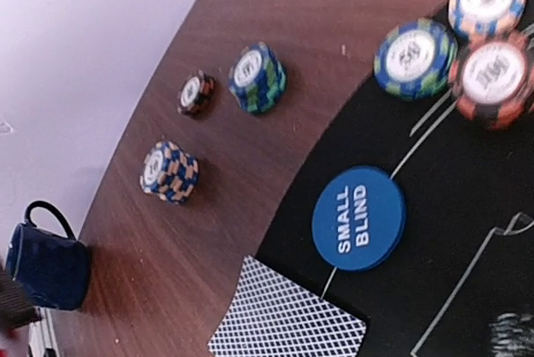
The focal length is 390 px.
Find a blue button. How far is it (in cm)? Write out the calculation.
Location: (359, 220)
Endpoints: (322, 256), (395, 183)
Apparent size = √((395 − 322)² + (256 − 183)²) = 103 px
Real size ≈ 4.8 cm
Distance from the camera = focal length × real size ÷ apparent size = 390 × 4.8 ÷ 103 = 18.2 cm
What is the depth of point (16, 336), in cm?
10.8
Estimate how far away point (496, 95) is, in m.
0.13
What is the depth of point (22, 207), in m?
0.45
